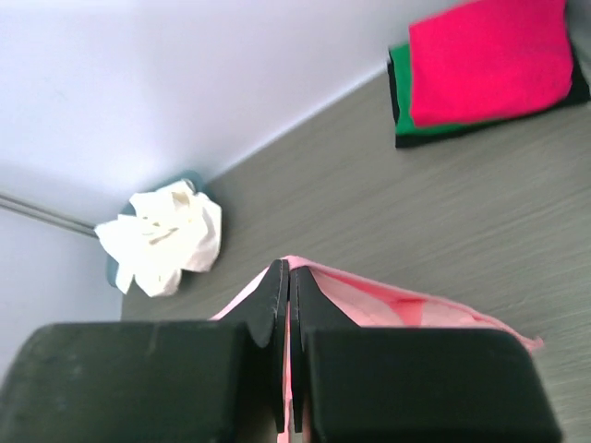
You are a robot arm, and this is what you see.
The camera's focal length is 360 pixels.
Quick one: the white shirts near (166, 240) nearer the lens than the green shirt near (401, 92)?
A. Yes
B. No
B.

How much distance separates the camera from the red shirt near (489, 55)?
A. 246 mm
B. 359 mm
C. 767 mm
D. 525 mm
D.

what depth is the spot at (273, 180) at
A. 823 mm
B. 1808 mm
A.

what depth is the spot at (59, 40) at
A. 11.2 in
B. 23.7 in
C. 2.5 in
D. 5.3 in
B.

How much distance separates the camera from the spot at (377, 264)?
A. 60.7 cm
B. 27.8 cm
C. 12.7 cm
A.

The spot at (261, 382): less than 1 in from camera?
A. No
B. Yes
A.

